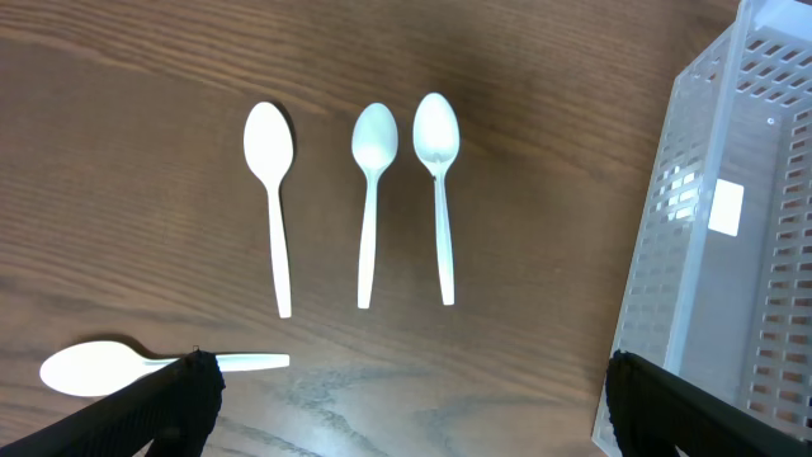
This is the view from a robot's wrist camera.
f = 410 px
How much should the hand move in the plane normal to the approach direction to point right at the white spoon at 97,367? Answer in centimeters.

22.8 left, 15.0 down

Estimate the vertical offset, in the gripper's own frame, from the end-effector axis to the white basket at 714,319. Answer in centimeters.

13.6 down

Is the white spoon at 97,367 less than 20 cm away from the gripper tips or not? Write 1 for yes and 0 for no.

0

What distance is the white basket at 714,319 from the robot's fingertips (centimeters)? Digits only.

34.0

